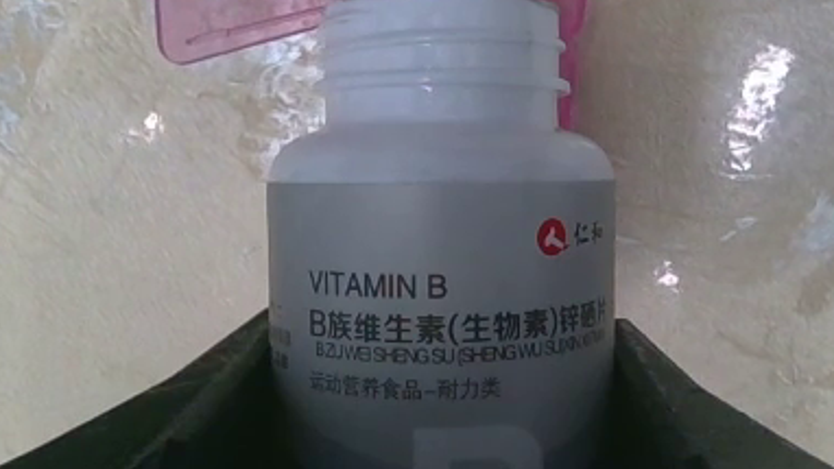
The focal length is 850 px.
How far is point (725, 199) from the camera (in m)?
0.175
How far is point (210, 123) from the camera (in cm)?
18.5
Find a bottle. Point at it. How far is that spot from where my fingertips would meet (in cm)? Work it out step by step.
Where the fingertips would meet: pixel (449, 324), depth ~ 14.8 cm
Bottle: pixel (442, 225), depth ~ 10.2 cm
Forward = object depth - fingertip depth = 10.2 - 14.8 = -4.6 cm
Right of the fingertips ~ 0.2 cm
Down from the fingertips ~ -1.9 cm
Straight-line distance = sqrt(forward**2 + right**2 + down**2) = sqrt((-4.6)**2 + 0.2**2 + (-1.9)**2) = 5.0 cm
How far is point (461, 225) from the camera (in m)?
0.102
